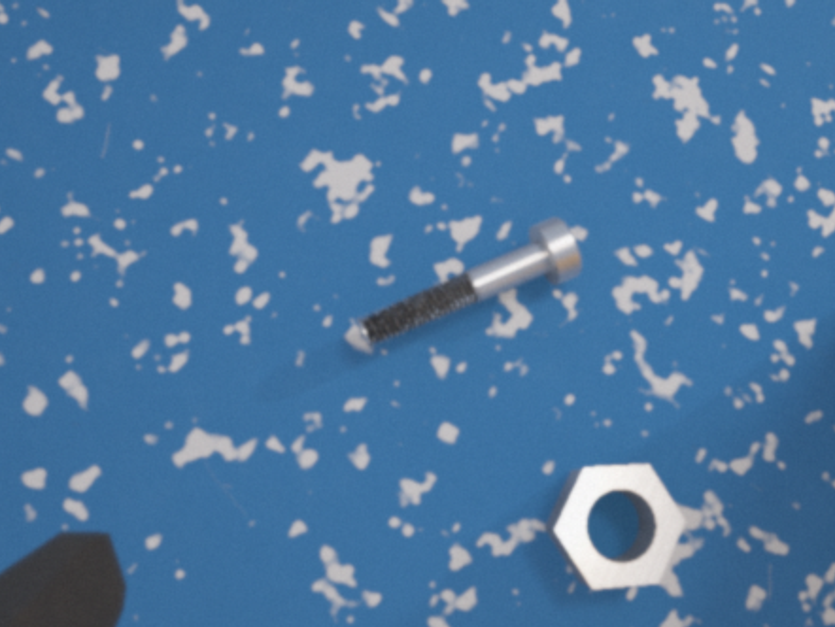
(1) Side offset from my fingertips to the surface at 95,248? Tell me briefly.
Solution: Best guess: 0.098 m to the left.
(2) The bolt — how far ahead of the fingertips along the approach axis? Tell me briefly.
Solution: About 0.103 m, forward only.
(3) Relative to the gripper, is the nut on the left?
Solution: no
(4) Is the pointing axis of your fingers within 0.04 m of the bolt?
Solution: yes
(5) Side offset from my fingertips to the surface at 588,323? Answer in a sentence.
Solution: It's 0.015 m to the right.
